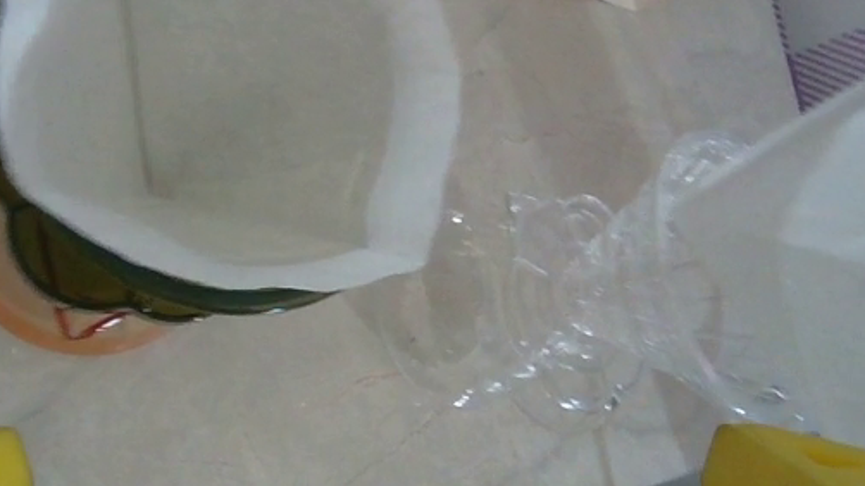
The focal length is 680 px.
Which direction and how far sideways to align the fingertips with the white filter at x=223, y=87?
Just about 3.9 cm to the left.

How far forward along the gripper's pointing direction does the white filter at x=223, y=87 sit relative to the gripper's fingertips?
The white filter at x=223, y=87 is 11.7 cm ahead.

